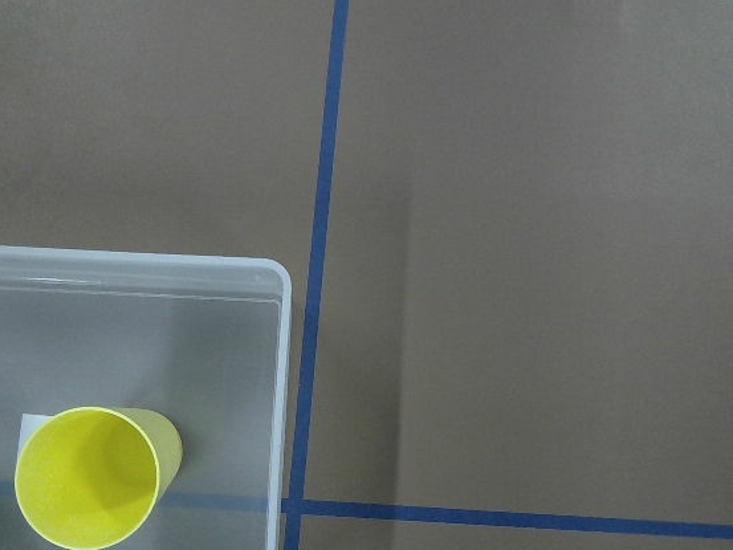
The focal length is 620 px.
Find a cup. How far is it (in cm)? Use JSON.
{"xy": [90, 476], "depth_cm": 39.4}
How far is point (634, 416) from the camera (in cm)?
44.3
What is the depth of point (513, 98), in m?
0.45
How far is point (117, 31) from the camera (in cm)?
43.4
